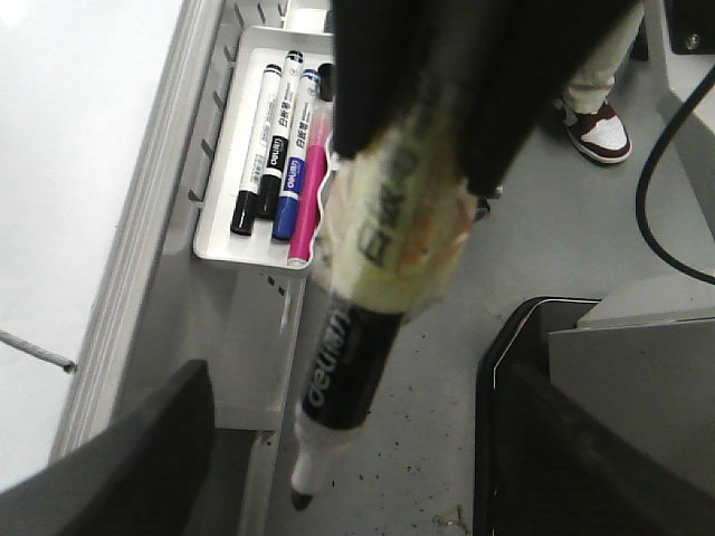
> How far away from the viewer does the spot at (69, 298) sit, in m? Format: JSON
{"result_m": 0.219}
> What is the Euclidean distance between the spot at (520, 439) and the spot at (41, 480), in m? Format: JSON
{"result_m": 0.077}
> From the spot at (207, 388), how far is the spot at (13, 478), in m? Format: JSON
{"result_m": 0.142}
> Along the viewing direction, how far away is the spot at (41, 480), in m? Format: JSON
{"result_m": 0.070}
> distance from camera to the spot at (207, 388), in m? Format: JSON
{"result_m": 0.107}
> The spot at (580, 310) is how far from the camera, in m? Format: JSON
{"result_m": 0.903}
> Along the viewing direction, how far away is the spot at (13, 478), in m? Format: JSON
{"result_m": 0.198}
